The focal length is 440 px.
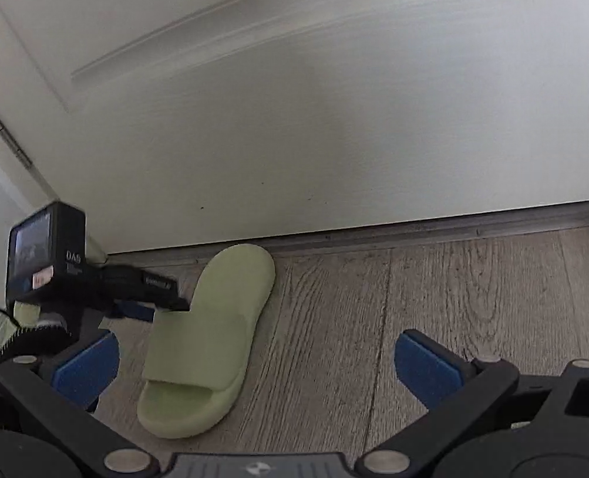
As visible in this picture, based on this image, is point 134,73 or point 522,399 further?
point 134,73

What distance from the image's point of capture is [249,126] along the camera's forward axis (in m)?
0.455

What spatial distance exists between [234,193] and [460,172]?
0.895ft

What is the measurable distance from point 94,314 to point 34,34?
1.101ft

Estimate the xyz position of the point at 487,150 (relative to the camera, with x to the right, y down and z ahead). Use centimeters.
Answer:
(20.3, -9.1, 41.5)

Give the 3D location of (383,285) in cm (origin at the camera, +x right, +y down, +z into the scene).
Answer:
(10.3, 5.5, 49.6)

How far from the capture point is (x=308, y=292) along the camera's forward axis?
0.532 m

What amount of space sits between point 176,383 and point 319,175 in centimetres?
28.6

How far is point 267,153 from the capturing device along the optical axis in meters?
0.480

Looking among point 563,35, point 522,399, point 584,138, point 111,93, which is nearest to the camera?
point 522,399

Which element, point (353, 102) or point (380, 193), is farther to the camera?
point (380, 193)

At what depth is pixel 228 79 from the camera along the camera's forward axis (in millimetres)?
415

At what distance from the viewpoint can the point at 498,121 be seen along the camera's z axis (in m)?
0.386

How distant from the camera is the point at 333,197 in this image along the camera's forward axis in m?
0.511

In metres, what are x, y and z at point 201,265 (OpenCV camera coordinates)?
(-0.139, 0.040, 0.638)

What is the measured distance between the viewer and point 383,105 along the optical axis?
0.405 m

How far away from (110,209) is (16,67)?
0.845 feet

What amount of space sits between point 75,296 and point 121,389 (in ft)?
0.900

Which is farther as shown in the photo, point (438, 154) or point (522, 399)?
point (438, 154)

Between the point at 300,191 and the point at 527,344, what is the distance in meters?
0.308

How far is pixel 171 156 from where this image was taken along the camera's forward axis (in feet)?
1.670

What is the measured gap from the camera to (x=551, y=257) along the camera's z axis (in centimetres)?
42.7

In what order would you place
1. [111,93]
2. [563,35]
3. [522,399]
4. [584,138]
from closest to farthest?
1. [522,399]
2. [563,35]
3. [584,138]
4. [111,93]
